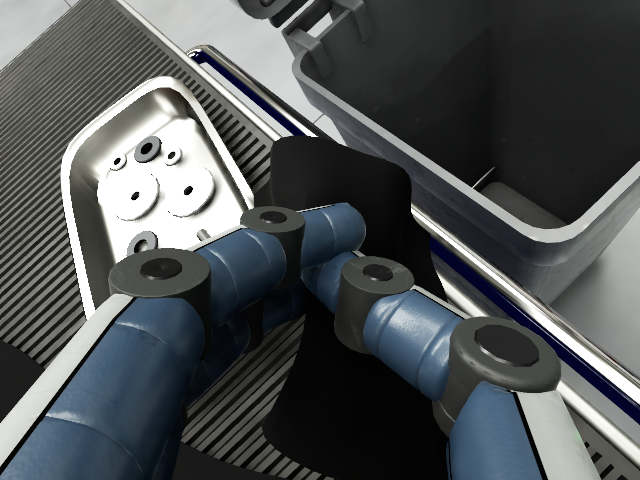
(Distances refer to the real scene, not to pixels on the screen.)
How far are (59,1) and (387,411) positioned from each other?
421.9cm

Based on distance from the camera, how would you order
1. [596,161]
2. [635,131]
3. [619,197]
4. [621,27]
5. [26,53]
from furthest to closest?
[596,161] > [635,131] > [621,27] > [26,53] > [619,197]

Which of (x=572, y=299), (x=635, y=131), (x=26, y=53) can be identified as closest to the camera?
(x=26, y=53)

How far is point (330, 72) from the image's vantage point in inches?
26.67

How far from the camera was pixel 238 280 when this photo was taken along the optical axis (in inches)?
3.34

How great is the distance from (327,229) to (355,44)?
65.3 centimetres

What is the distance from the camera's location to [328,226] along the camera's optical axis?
0.356ft

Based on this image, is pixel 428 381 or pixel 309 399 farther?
pixel 309 399

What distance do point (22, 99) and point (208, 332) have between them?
1.848 feet

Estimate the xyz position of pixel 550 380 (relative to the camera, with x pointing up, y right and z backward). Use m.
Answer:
(-0.025, 0.041, -0.075)

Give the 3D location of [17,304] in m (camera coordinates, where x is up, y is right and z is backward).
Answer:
(-0.053, -0.250, -0.346)

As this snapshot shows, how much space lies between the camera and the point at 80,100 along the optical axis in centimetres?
44.8

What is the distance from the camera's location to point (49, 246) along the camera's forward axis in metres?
0.360

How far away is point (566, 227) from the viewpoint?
393mm

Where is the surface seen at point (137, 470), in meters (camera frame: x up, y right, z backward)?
(-0.027, -0.021, -0.048)

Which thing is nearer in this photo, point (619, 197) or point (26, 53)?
point (619, 197)

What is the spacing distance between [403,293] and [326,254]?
0.075 feet

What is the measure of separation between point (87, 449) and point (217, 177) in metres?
0.287

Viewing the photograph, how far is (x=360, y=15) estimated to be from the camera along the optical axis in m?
0.644

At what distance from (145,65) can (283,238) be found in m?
0.412

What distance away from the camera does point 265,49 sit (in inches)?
81.28

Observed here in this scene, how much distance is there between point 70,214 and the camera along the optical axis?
32.2 cm
